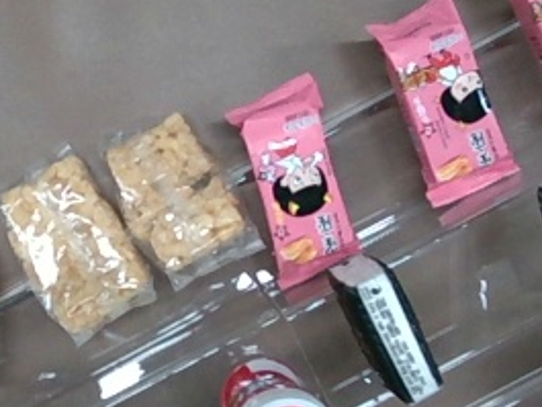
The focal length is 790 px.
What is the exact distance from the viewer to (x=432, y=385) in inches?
17.20

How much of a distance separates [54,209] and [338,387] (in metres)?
0.238

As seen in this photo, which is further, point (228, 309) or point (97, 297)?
point (228, 309)

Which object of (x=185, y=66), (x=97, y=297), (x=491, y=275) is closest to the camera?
(x=97, y=297)

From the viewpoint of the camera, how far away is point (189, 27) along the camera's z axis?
0.544 m

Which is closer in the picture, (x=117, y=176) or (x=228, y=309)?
(x=117, y=176)

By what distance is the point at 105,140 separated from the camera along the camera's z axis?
1.764 ft

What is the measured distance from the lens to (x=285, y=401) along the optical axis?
1.300ft

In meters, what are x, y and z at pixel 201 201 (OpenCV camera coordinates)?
(-0.045, -0.001, 0.506)

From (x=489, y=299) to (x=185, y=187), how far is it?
0.783 ft

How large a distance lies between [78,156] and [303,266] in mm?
172

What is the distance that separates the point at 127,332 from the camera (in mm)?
548

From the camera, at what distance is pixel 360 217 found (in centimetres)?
57.0

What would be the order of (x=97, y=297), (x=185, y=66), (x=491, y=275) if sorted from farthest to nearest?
(x=491, y=275) > (x=185, y=66) > (x=97, y=297)

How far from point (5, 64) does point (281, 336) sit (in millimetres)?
270

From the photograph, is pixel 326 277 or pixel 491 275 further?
pixel 491 275

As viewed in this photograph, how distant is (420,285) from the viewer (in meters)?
0.581

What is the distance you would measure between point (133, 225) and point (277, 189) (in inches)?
3.81

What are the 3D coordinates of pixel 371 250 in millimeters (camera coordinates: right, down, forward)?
(69, 34, 572)

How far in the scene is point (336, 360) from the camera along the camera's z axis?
1.876 ft

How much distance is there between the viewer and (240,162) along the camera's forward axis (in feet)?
1.809

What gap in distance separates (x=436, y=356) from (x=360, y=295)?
0.186 m

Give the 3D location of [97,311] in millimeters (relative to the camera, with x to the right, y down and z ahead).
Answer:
(-112, 70, 497)
